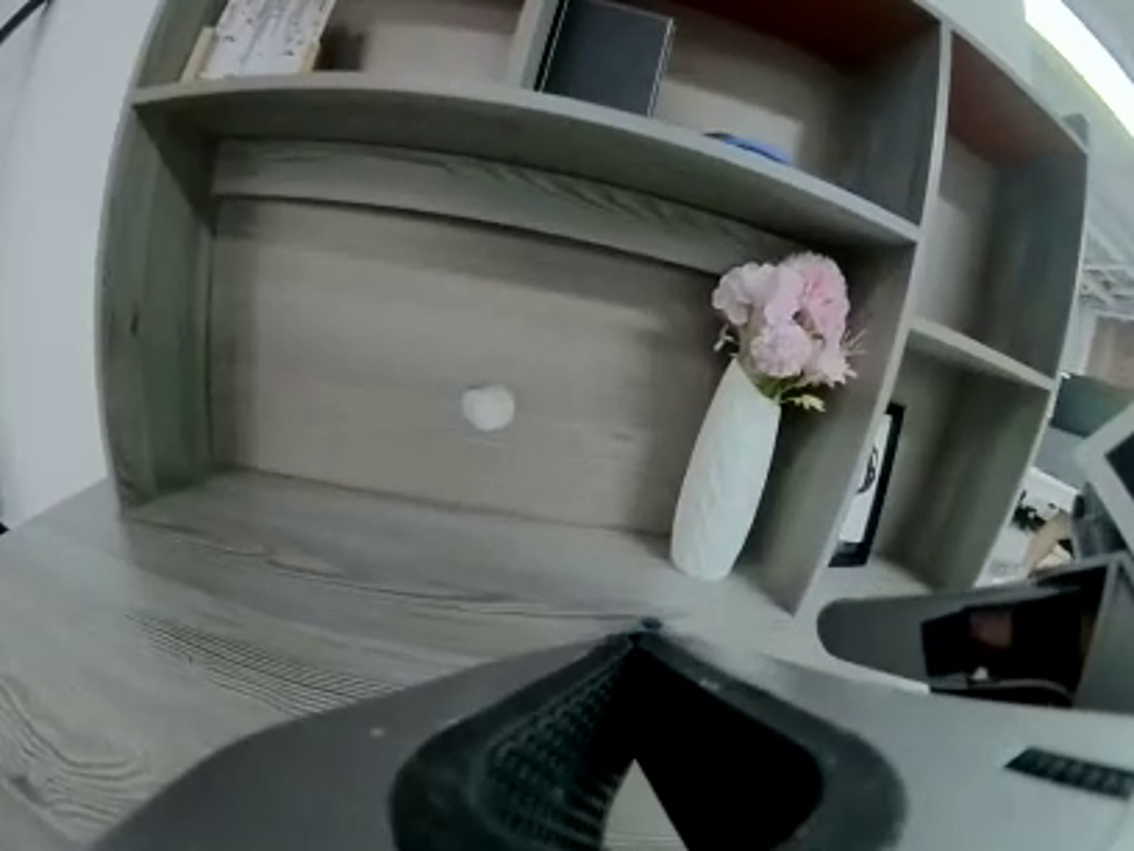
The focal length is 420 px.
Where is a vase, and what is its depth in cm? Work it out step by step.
Pixel: (735, 446)
Endpoints: (691, 463), (763, 484)
Size in pixels = sqrt((763 - 691)^2 + (484 - 463)^2) = 75 px
Real size: about 6.7 cm
Distance = focal length * real size / size in pixels = 420 * 6.7 / 75 = 37.5 cm
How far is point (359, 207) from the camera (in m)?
0.32
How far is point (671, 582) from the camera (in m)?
0.37
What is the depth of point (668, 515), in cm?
44.5
